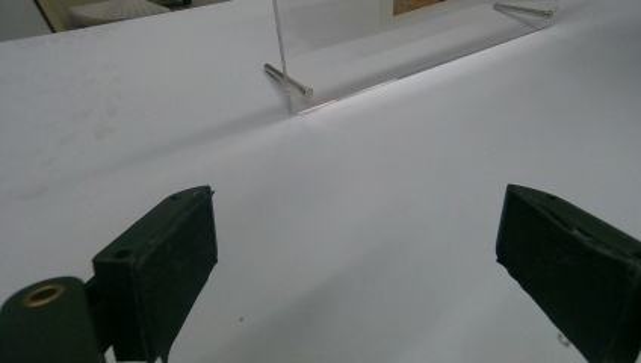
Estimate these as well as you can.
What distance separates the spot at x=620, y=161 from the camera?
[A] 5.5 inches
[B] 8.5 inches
B
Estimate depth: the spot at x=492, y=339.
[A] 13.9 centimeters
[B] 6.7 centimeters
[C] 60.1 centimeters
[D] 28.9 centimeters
A
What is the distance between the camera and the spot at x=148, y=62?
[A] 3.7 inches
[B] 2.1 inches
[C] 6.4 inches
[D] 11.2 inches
D
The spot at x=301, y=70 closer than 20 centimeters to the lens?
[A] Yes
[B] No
B
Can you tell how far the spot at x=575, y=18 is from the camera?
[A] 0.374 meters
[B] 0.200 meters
A
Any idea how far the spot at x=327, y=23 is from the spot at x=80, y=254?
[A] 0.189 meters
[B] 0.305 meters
B
